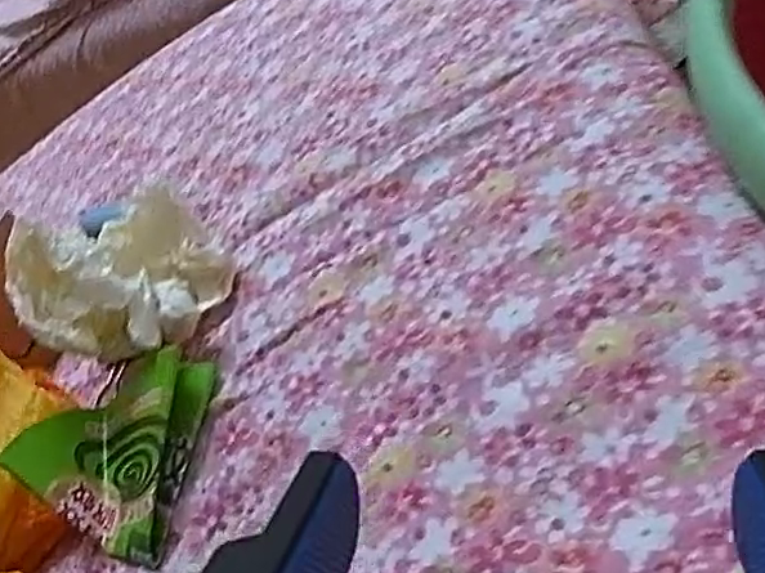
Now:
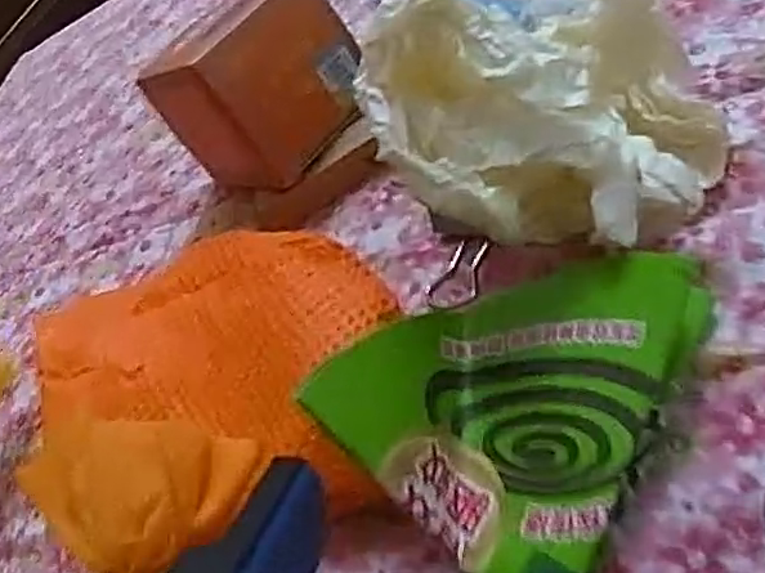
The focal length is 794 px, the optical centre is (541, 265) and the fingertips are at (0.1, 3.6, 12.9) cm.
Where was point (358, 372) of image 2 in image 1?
[31, 443]
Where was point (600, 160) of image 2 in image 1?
[129, 302]
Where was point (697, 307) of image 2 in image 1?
[201, 375]
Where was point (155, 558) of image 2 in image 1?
out of view
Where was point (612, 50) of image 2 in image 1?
[144, 234]
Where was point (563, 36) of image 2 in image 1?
[110, 233]
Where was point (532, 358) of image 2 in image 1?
[128, 424]
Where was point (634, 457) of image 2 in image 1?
[167, 468]
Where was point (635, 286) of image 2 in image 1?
[159, 369]
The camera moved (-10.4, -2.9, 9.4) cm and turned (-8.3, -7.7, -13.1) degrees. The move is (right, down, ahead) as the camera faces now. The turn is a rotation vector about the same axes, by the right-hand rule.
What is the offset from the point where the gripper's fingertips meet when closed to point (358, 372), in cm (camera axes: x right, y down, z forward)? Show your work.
In image 1: (31, 443)
Lens distortion: too large to triangulate
Depth by eye ≈ 13.4 cm
Right of the camera = (x − centre x) × depth ÷ focal length = (358 − 541) × 13.4 ÷ 794 = -3.1 cm
Down from the camera = (y − centre y) × depth ÷ focal length = (372 − 265) × 13.4 ÷ 794 = 1.8 cm
From the fingertips = (right, down, depth) − fingertips = (-3.1, 1.8, 13.4) − (0.1, 3.6, 12.9) = (-3.2, -1.8, 0.5) cm
Would the fingertips close on that exact spot? maybe
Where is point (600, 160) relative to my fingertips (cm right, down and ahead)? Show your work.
In image 1: (129, 302)
Lens distortion: too large to triangulate
Depth by eye ≈ 14.2 cm
Right of the camera = (x − centre x) × depth ÷ focal length = (600 − 541) × 14.2 ÷ 794 = 1.1 cm
Down from the camera = (y − centre y) × depth ÷ focal length = (160 − 265) × 14.2 ÷ 794 = -1.9 cm
From the fingertips = (right, down, depth) − fingertips = (1.1, -1.9, 14.2) − (0.1, 3.6, 12.9) = (1.0, -5.5, 1.3) cm
Would the fingertips close on that exact spot? no
